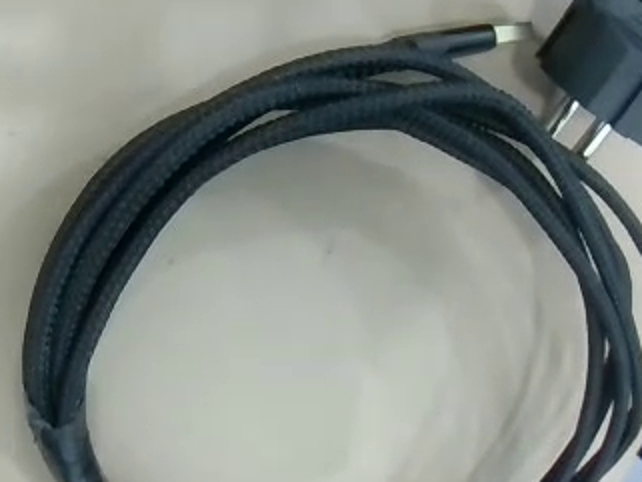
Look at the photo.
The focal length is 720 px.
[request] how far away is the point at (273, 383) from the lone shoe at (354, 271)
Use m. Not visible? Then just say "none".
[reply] none
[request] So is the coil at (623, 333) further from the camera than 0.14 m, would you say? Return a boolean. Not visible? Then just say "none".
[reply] True
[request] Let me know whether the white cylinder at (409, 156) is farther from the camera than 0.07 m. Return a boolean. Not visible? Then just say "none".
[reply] none
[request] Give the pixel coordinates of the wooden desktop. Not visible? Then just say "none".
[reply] none
